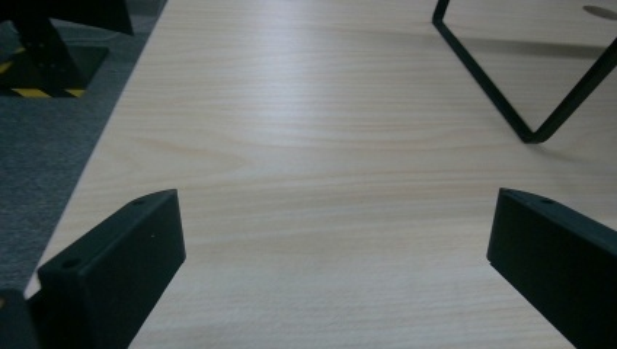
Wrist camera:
Please report the distance between the lens and pixel (475, 34).
(A) 186 millimeters (B) 353 millimeters
Answer: B
Which has the larger distance to the camera, pixel (572, 60) or pixel (153, 47)?
(A) pixel (153, 47) (B) pixel (572, 60)
Answer: B
Quick one: depth of pixel (395, 159)?
(A) 211 millimeters (B) 402 millimeters
Answer: A
Need the closer of pixel (326, 313) and pixel (610, 149) to the camera.
(A) pixel (610, 149) (B) pixel (326, 313)
Answer: B
For this image, determine the depth of pixel (88, 22).
(A) 1716 millimeters (B) 1141 millimeters
Answer: B
Estimate the true distance between pixel (610, 149) and pixel (326, 313).
(A) 255 millimeters (B) 49 millimeters (C) 148 millimeters (D) 85 millimeters
Answer: A
Please estimate how far pixel (88, 22) lies from pixel (475, 34).
(A) 792 millimeters (B) 1325 millimeters
Answer: B
